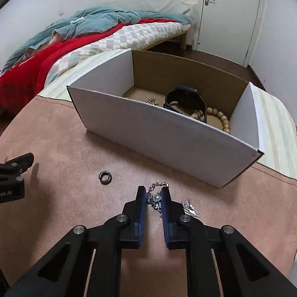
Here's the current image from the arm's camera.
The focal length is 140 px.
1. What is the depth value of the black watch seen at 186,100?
183 millimeters
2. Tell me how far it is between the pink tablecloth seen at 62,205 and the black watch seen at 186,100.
201 millimeters
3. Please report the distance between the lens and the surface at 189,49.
1761 millimeters
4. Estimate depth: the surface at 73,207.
120 millimeters
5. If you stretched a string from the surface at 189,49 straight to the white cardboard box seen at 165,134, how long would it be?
2357 millimeters
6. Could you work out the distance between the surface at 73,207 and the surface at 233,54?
2536 millimeters
